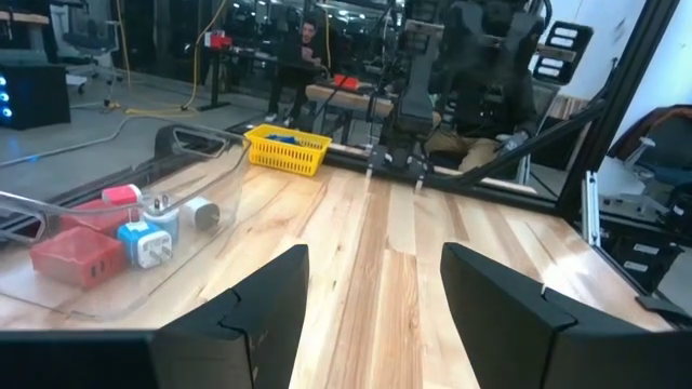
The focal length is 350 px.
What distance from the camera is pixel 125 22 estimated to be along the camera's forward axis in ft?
15.238

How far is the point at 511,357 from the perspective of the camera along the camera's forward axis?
0.230 ft

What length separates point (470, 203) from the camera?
2.312 feet

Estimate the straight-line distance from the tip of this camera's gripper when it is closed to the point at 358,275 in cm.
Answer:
30.8

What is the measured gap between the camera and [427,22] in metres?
0.371

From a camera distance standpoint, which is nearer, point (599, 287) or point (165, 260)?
point (165, 260)

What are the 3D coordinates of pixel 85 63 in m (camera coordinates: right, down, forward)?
(-3.346, -1.725, 4.413)

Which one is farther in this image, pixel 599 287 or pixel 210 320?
pixel 599 287

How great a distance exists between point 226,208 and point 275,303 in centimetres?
40.2

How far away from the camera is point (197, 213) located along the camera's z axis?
40.7 cm

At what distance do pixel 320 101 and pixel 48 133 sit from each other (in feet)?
8.365

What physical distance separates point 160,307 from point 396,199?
44.2 centimetres

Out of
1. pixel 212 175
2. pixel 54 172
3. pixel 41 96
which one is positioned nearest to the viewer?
pixel 212 175

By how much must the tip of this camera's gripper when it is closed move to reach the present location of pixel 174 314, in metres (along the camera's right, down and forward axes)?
(-0.162, 0.083, 0.194)

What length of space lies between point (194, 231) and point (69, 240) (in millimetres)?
122

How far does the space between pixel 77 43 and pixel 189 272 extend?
17.710 ft

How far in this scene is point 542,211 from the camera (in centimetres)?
73.0

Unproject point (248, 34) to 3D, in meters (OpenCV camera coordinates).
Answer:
(-1.287, -2.113, 4.473)

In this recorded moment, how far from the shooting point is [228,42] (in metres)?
4.537

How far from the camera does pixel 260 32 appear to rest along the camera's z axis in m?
4.371

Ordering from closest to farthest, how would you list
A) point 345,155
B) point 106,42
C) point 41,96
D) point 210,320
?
point 210,320, point 345,155, point 41,96, point 106,42

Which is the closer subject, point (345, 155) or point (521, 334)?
point (521, 334)

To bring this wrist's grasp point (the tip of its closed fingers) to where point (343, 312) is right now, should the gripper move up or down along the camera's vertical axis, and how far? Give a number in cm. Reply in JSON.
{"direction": "down", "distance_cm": 9.4}

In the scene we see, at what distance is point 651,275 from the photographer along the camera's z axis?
2.377ft

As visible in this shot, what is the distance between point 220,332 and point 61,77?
4119mm

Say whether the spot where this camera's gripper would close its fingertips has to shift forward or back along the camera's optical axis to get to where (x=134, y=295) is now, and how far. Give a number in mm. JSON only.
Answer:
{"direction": "forward", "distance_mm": 205}

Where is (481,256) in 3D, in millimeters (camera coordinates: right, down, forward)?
(36, 16, 94)
